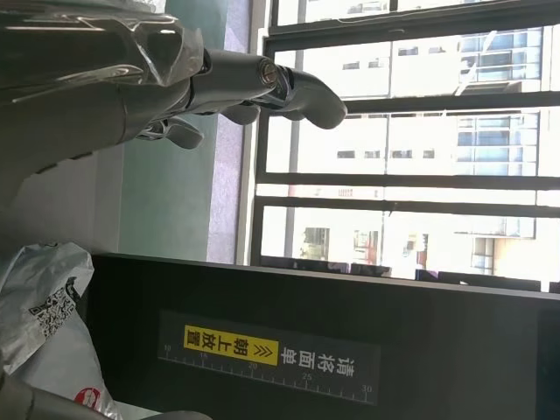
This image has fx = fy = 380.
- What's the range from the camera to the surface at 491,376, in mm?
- 272 millimetres
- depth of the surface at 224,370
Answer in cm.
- 32.5 centimetres
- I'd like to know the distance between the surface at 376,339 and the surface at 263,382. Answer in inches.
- 4.0 inches
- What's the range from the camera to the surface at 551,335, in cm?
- 26.5 centimetres
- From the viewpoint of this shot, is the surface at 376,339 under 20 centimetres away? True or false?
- false
